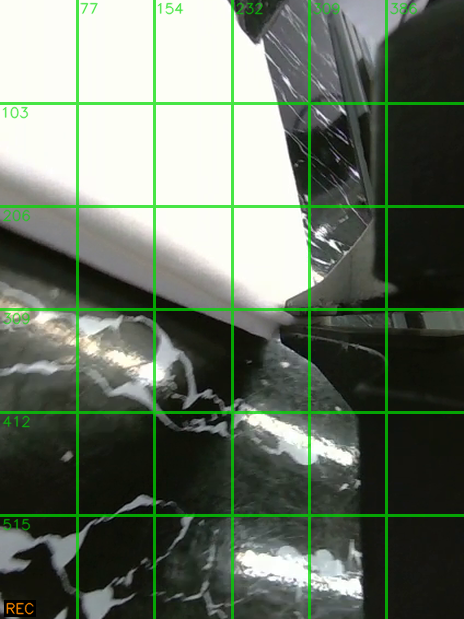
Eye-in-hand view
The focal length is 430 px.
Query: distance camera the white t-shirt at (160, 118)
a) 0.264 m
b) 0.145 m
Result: b) 0.145 m
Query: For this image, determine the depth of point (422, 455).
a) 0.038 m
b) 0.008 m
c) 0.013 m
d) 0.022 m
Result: a) 0.038 m
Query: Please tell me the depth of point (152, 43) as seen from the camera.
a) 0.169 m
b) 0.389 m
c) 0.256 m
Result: a) 0.169 m
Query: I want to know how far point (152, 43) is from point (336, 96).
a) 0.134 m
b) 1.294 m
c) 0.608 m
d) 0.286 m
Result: d) 0.286 m
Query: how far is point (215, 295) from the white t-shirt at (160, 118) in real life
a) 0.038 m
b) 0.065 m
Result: b) 0.065 m
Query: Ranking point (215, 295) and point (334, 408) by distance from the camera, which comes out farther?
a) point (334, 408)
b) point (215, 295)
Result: a) point (334, 408)
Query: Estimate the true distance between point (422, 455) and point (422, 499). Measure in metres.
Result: 0.007 m
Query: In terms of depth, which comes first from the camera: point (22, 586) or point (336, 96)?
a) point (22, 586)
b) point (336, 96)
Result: a) point (22, 586)
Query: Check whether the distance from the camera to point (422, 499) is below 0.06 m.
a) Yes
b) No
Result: a) Yes
